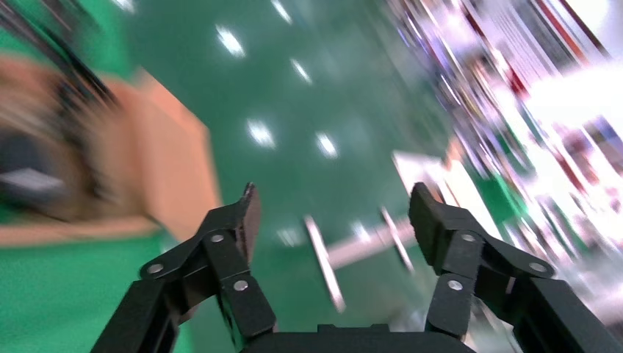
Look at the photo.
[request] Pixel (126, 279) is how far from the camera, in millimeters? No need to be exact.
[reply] About 427 millimetres.
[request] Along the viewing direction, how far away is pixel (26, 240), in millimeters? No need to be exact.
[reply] The camera is 371 millimetres from pixel (26, 240).
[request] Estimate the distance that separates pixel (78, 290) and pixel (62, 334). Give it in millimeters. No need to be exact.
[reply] Around 49 millimetres, point to point.
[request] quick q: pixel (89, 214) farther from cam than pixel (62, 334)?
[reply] Yep.
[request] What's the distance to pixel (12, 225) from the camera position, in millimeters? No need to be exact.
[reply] About 365 millimetres from the camera.
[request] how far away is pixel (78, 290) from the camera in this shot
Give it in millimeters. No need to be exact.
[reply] It's roughly 384 millimetres from the lens.
